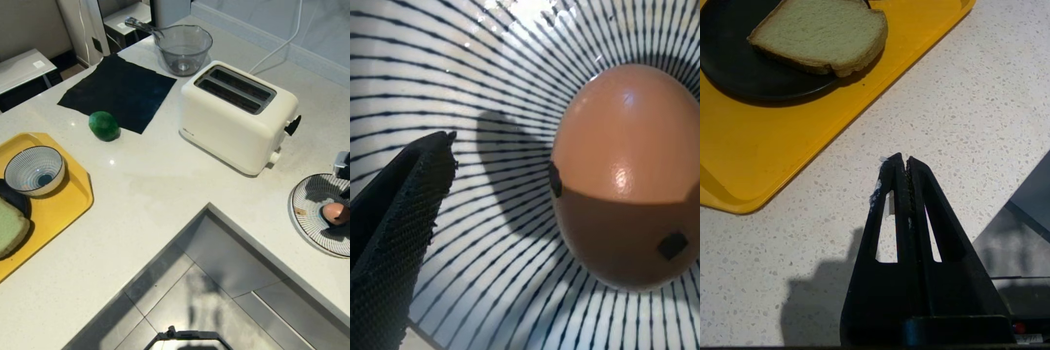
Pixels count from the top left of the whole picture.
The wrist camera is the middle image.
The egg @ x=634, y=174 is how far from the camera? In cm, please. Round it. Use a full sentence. From where the picture was taken, the egg @ x=634, y=174 is about 11 centimeters away.
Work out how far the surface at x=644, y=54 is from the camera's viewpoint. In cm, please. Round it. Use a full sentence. Relative to the camera, the surface at x=644, y=54 sits at a depth of 13 centimeters.
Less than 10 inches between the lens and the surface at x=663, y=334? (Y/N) Y
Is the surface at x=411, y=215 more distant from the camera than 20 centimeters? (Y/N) N
